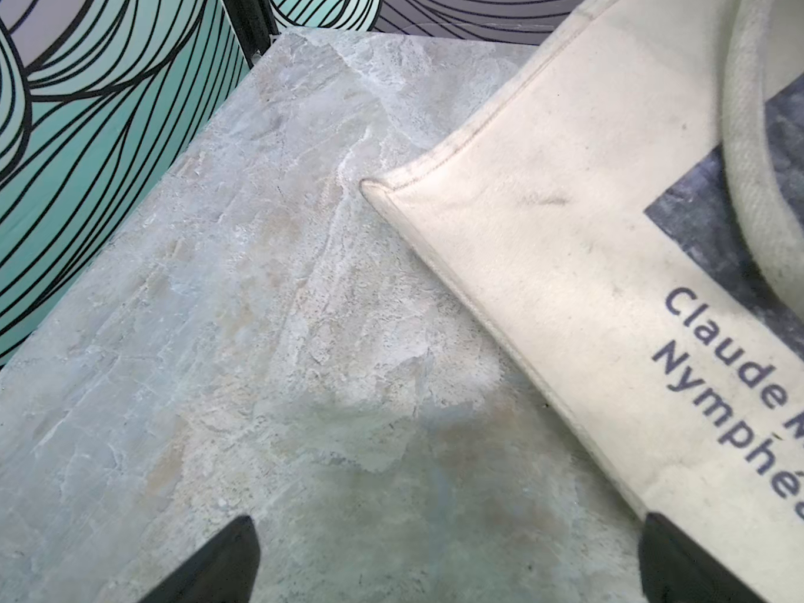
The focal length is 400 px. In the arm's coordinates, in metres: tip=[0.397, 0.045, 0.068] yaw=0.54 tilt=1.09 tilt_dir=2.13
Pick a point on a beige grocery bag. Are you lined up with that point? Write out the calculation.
Beige grocery bag: pixel (721, 430)
Where the gripper would land if it went straight down: (450, 556)
Error right in the picture ≈ 0.090 m
Error up in the picture ≈ 0.029 m
Picture right, in the arm's axes = (cos(yaw), sin(yaw)) = (cos(0.54), sin(0.54)) = (0.858, 0.514)
Picture up, in the arm's axes = (-sin(yaw), cos(yaw)) = (-0.514, 0.858)
Move = error right * picture right + error up * picture up = 0.090 * (0.858, 0.514) + 0.029 * (-0.514, 0.858) = (0.062, 0.071) m
Target = tip + move = (0.397, 0.045) + (0.062, 0.071) = (0.459, 0.116) m
Length of the move = sqrt(0.062^2 + 0.071^2) = 0.094 m
Lined up (within 0.02 m)? 0.094 >= 0.02, so no
